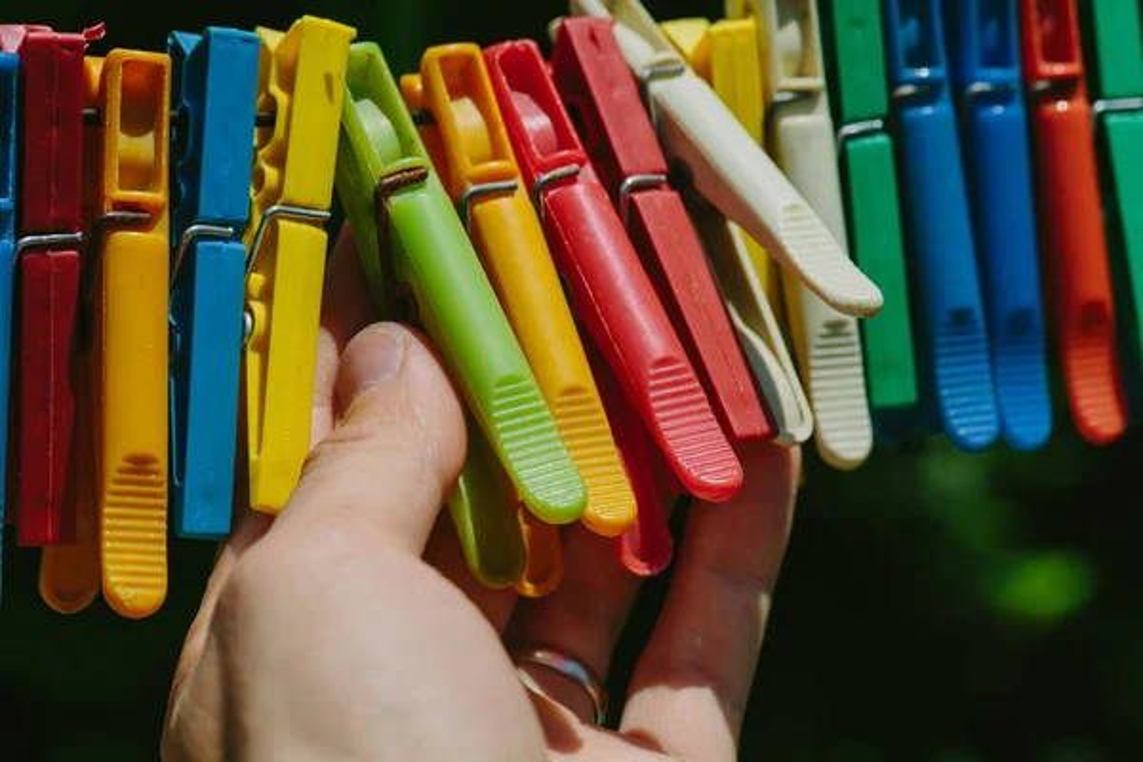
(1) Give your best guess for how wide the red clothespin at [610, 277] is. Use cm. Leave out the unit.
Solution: 1.0
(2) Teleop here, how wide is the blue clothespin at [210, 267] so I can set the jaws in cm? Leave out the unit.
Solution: 0.9
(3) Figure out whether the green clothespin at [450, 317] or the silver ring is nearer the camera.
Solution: green clothespin
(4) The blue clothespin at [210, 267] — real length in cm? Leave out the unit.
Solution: 6.6
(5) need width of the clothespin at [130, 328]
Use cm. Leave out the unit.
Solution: 1.0
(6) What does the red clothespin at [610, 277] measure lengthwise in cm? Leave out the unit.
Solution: 6.8
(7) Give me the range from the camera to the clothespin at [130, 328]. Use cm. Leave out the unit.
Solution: 28.0
